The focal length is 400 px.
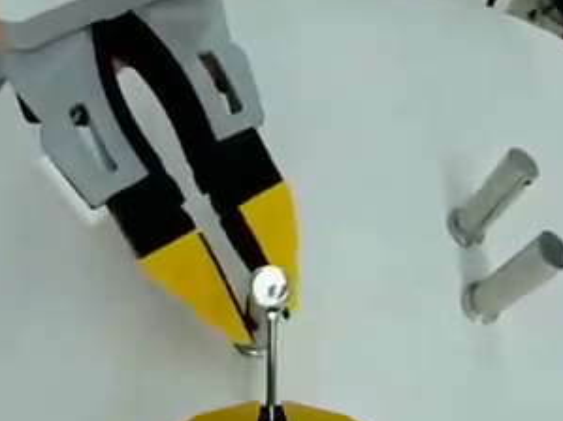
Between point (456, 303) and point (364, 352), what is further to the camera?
point (456, 303)

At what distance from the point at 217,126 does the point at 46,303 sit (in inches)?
4.69

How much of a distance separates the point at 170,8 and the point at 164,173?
6.2 cm

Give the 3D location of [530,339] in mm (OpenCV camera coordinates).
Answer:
(145, 72, 190)

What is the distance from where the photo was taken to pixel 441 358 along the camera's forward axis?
0.585ft

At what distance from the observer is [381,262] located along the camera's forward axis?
0.668 ft

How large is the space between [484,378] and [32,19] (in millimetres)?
242

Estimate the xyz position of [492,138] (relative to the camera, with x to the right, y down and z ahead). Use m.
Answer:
(0.166, -0.058, 0.280)

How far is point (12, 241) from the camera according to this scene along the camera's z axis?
0.577 ft

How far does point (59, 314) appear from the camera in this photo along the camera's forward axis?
0.16m

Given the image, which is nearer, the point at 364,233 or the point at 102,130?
the point at 102,130

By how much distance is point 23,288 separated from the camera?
16.4cm

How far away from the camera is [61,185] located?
200 millimetres

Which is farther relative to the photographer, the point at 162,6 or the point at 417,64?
the point at 417,64

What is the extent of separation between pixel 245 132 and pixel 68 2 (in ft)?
0.24

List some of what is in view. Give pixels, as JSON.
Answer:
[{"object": "thin cotter pin", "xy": [270, 363]}]

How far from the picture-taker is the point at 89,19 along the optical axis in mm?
108

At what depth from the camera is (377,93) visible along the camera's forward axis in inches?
11.16
